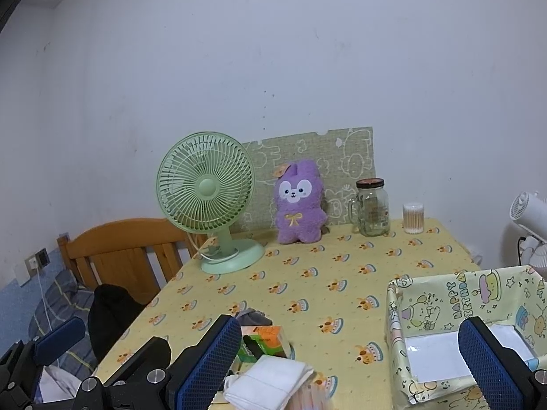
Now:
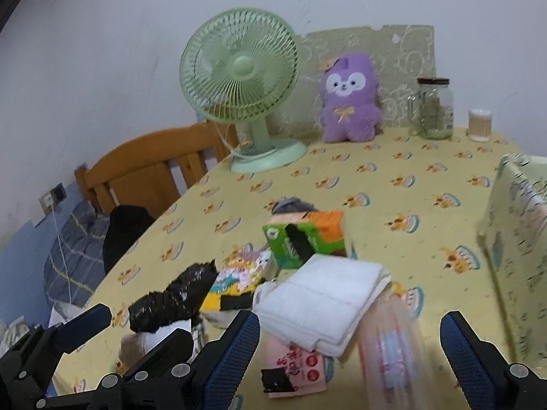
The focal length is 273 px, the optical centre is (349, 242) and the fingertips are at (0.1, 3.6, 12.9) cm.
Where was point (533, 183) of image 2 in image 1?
[417, 298]
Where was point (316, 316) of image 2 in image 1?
[261, 396]
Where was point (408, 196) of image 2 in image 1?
[339, 300]
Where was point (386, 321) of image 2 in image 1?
[306, 400]
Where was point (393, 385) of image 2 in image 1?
out of view
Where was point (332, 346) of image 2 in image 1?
out of view
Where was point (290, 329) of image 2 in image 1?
[247, 404]
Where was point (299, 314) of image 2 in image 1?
[251, 395]
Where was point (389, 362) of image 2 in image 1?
out of view
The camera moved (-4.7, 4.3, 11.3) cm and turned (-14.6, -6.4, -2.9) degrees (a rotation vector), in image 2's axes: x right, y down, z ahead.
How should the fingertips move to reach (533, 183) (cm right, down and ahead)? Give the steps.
Same point in image 1: (417, 298)
Lens distortion: too large to triangulate
Depth by eye ≈ 19.7 cm
Right of the camera ≈ 16.3 cm
Down from the camera ≈ -5.2 cm
Offset = (right, down, depth) − fingertips = (16.3, -5.2, 19.7) − (0.1, 3.6, 12.9) = (16.2, -8.8, 6.8) cm
Between the fingers? no
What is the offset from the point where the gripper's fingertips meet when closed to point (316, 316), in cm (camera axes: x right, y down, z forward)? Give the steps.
Same point in image 1: (261, 396)
Lens distortion: too large to triangulate
Depth by eye ≈ 16.5 cm
Right of the camera ≈ -2.1 cm
Down from the camera ≈ 4.6 cm
Offset = (right, down, depth) − fingertips = (-2.1, 4.6, 16.5) − (0.1, 3.6, 12.9) = (-2.2, 1.0, 3.6) cm
Between the fingers? no
